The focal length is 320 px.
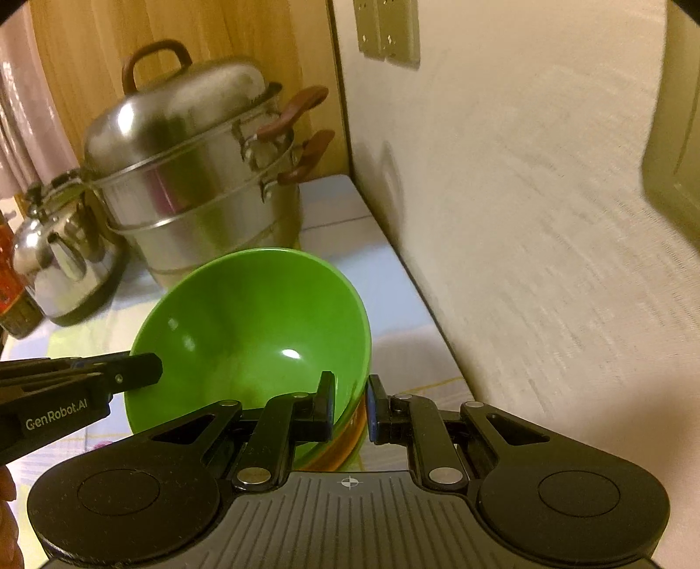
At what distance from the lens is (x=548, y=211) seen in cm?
15.0

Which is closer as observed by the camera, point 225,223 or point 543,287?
point 543,287

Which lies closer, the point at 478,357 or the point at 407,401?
the point at 407,401

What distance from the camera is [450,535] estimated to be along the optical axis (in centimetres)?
4.1

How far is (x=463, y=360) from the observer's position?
32.1 centimetres

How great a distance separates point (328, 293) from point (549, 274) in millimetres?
130

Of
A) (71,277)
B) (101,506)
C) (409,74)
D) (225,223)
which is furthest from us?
(71,277)

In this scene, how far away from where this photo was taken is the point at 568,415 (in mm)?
164

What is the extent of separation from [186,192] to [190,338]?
7.41 inches

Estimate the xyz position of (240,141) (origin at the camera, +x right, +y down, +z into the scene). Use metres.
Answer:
(-0.111, -0.167, 0.297)

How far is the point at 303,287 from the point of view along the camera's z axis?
0.629 ft

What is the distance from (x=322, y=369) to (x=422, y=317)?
0.664 feet

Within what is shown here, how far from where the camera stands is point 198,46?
0.369 m

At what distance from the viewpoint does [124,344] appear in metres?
0.402

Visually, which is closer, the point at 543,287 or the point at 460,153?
the point at 543,287

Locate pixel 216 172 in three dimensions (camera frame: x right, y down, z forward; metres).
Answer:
(-0.136, -0.136, 0.303)

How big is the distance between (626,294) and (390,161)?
1.127 feet

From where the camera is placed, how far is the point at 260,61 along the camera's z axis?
1.387ft

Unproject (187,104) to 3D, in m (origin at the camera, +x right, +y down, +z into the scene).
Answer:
(-0.160, -0.198, 0.255)

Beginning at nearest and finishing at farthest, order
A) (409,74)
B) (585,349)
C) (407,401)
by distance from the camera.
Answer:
(407,401) → (585,349) → (409,74)

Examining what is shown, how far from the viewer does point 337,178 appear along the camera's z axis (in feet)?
1.997

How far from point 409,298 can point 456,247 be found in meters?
0.120

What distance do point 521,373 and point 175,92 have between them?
0.407 metres
